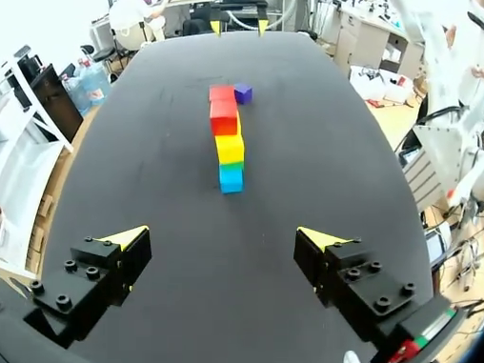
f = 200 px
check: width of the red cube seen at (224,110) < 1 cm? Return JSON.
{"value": false}
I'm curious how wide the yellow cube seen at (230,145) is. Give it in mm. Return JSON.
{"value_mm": 30}
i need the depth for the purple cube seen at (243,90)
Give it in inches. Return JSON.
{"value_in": 15.2}
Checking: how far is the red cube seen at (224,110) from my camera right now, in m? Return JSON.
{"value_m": 0.219}
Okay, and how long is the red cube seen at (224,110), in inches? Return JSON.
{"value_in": 1.6}
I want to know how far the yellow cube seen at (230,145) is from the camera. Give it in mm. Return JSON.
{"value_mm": 227}
